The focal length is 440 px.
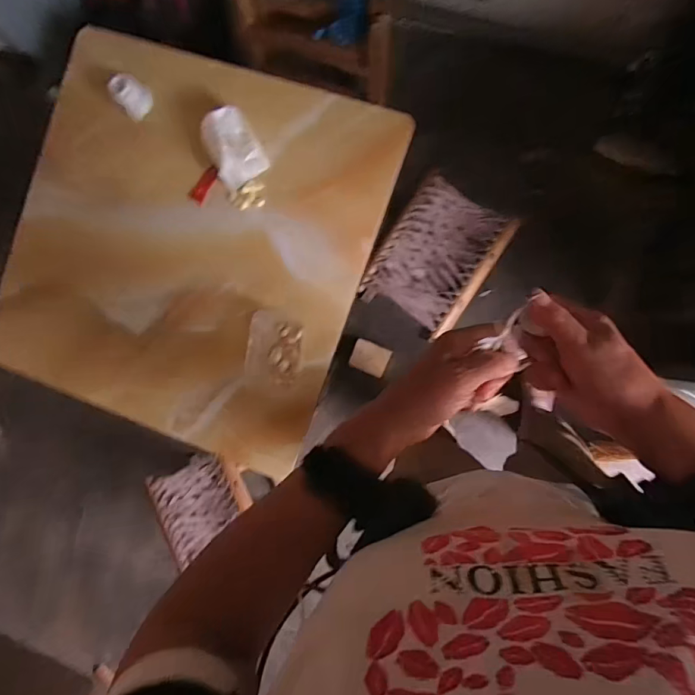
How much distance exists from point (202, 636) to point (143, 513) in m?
1.265

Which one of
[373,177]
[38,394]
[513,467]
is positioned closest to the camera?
[513,467]

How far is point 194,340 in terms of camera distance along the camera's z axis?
3.005 feet

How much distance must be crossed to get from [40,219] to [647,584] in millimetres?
1201

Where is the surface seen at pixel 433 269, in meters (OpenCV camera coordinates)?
(0.195, -0.177, 1.006)

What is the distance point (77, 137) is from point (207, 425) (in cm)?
70.1

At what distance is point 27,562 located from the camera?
1.427 m

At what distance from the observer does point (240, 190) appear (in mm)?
913

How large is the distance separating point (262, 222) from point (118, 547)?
1132 mm

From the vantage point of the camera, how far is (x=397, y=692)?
0.634 feet

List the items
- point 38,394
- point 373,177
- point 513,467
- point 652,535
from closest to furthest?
point 652,535, point 513,467, point 373,177, point 38,394

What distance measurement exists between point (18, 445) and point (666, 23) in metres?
2.019

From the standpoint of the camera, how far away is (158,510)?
1087mm

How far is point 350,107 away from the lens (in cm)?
87.8

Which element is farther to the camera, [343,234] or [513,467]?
[343,234]

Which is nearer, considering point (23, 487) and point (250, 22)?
point (250, 22)

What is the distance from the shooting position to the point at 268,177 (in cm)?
91.3

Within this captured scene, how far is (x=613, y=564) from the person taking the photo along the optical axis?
0.775 ft

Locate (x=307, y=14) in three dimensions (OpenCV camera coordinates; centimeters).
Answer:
(-9.3, -78.2, 104.4)

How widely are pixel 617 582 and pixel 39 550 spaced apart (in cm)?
173.5

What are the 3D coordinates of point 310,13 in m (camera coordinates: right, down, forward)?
(-0.086, -0.783, 1.042)

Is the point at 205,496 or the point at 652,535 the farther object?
the point at 205,496

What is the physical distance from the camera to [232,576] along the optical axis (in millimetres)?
297
